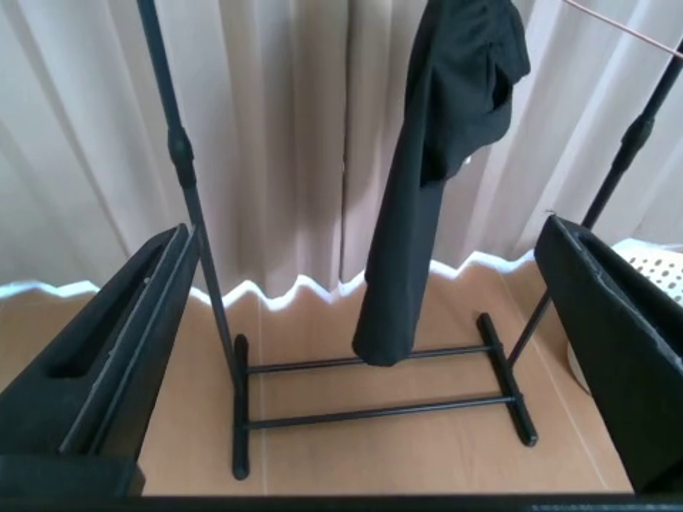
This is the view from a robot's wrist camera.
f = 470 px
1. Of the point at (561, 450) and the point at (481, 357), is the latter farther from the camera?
yes
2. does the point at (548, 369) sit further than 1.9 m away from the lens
no
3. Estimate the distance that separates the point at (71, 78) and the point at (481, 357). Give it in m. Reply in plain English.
In the real scene, the point at (71, 78) and the point at (481, 357) are separated by 1.30 m, point to point.
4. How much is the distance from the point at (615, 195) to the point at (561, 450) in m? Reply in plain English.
The distance of the point at (615, 195) from the point at (561, 450) is about 0.83 m.
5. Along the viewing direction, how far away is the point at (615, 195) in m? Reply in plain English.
The point at (615, 195) sits 1.51 m from the camera.
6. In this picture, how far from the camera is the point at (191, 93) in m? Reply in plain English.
The range from the camera to the point at (191, 93) is 1.04 m.
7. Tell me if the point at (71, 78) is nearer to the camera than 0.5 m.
no
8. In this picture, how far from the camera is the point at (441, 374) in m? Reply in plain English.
In camera coordinates, the point at (441, 374) has a depth of 1.38 m.
